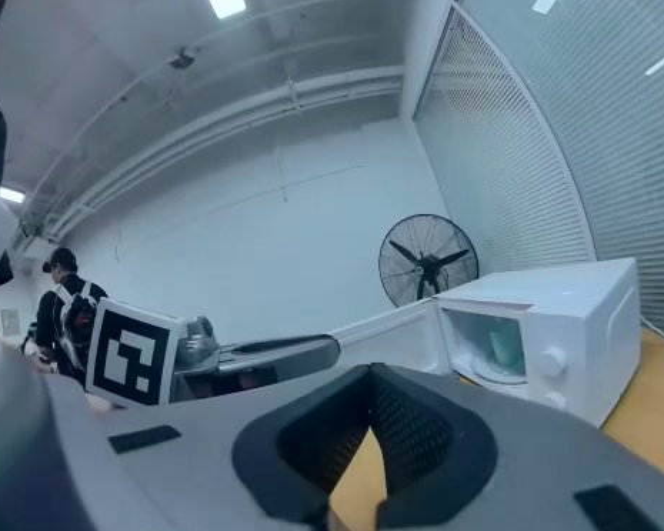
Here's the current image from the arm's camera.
<question>How much is the distance from the surface at (556, 347) to the cup @ (503, 346)? No need to be exact.</question>
<answer>about 30 centimeters</answer>
<question>Where along the depth axis is the cup @ (503, 346), counting from the camera? No need to be exact.</question>
<answer>about 43 centimeters</answer>
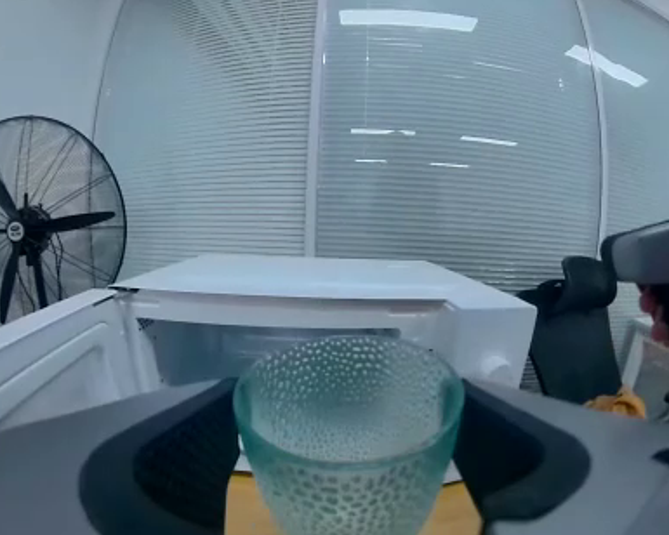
<question>How much is the distance from the surface at (216, 197) to the surface at (146, 233)? No need to be exact.</question>
<answer>about 36 centimeters</answer>
<question>Where along the depth axis is the surface at (504, 282), counting from the camera? No need to be exact.</question>
<answer>about 80 centimeters</answer>
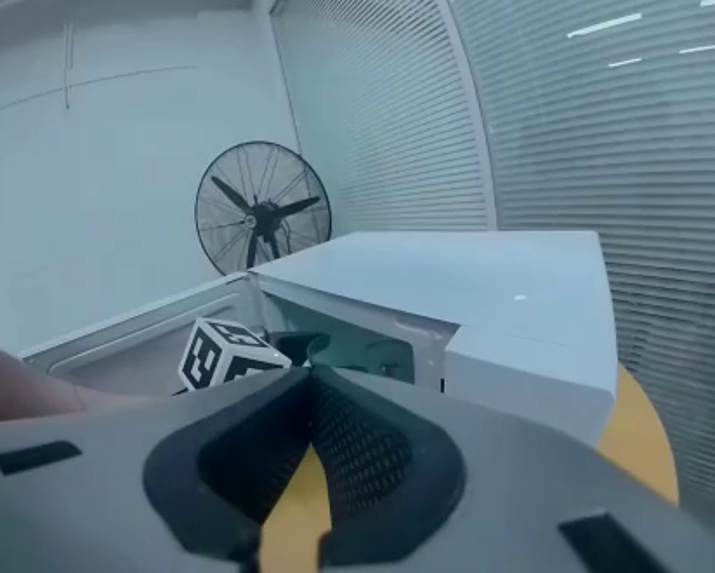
<question>How much is the distance from the surface at (509, 216) to the standing fan @ (261, 212)? No need to be exact.</question>
<answer>about 103 centimeters</answer>
<question>Where along the depth axis is the surface at (509, 216), counting from the camera? No need to be exact.</question>
<answer>about 67 centimeters</answer>
